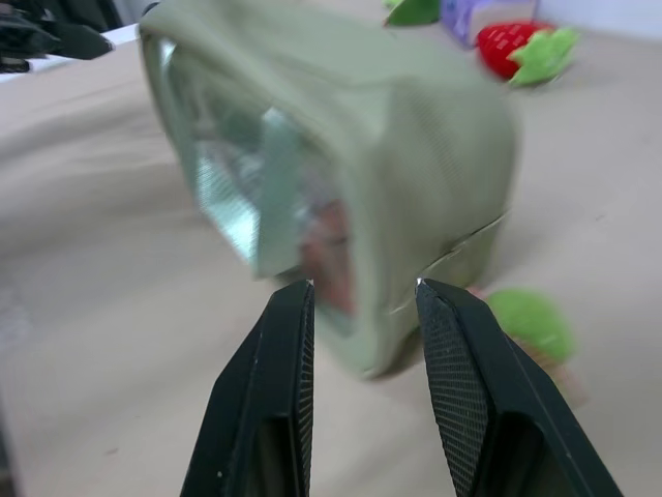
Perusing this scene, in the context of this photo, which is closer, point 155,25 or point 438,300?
point 438,300

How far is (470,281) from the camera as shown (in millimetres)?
229

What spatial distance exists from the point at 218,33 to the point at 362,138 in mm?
98

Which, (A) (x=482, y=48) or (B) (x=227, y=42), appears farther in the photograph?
(A) (x=482, y=48)

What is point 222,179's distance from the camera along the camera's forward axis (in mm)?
256

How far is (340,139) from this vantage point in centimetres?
14.0

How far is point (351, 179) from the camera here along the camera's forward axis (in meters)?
0.142

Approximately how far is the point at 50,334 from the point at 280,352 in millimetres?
275

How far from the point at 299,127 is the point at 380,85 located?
0.035m

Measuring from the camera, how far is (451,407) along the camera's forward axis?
0.074 meters

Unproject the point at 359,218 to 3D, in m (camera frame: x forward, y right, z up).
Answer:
(0.151, 0.013, 0.011)

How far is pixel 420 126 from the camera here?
0.153 metres

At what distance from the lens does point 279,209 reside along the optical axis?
196mm

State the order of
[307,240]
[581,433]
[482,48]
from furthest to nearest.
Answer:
[482,48], [307,240], [581,433]

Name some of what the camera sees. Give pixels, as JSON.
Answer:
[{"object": "keychain", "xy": [531, 324]}]

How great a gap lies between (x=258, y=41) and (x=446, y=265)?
0.138m

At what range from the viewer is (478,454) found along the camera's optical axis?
6.2 cm

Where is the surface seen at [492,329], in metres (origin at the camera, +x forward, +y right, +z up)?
(0.071, 0.030, -0.014)
